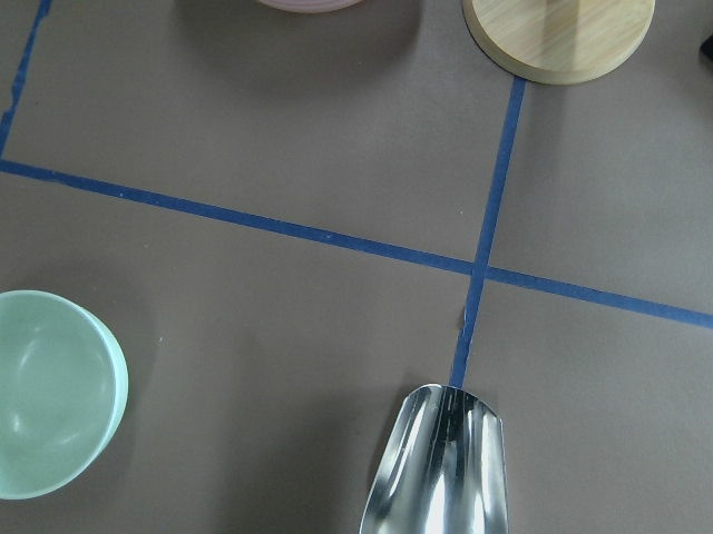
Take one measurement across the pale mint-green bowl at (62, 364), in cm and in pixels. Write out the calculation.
Physical size ≈ 13.0 cm
Edge pixels: (64, 298), (64, 484)
Size in the image = 484 − 298 = 186 px
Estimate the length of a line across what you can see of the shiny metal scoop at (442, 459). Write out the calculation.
Physical size ≈ 8.4 cm
Edge pixels: (382, 459), (502, 459)
Size in the image = 502 − 382 = 120 px
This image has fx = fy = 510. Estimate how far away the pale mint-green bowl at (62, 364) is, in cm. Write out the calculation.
Depth = focal length × physical size / size in the image = 510 × 13.0 / 186 = 35.6 cm
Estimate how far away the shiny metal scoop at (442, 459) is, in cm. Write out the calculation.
Depth = focal length × physical size / size in the image = 510 × 8.4 / 120 = 35.7 cm
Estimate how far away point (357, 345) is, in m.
0.388
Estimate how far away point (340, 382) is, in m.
0.384
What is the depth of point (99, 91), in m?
0.432
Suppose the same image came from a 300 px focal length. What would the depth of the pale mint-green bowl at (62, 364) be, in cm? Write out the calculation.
Depth = focal length × physical size / size in the image = 300 × 13.0 / 186 = 21.0 cm
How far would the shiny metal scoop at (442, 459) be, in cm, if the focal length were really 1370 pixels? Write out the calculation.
Depth = focal length × physical size / size in the image = 1370 × 8.4 / 120 = 95.9 cm
